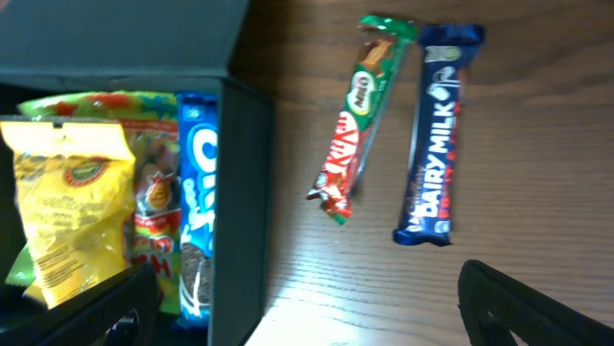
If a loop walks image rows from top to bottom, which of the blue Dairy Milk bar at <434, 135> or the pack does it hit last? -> The pack
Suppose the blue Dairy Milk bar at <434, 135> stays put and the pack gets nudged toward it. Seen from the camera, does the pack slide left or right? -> Right
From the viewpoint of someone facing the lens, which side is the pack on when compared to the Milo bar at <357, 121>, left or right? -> Right
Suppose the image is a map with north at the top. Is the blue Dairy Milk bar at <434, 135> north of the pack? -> Yes
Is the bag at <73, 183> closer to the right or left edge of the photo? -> Left
